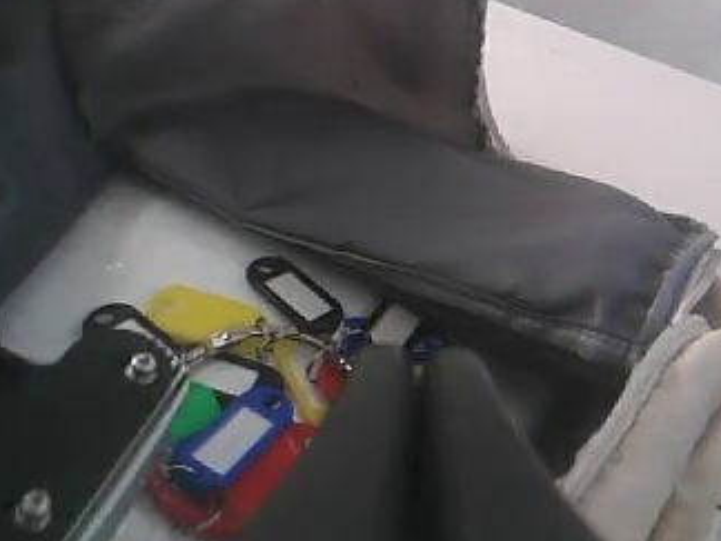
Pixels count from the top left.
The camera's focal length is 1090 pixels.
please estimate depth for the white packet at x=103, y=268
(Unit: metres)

0.450 metres.

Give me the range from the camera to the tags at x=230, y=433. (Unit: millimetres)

406 millimetres.

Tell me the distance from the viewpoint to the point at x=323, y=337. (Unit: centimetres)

44.4 centimetres.

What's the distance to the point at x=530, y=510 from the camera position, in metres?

0.086 metres.

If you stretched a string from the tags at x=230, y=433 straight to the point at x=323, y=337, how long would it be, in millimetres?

58 millimetres.

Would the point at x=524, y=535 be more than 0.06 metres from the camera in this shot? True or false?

True.

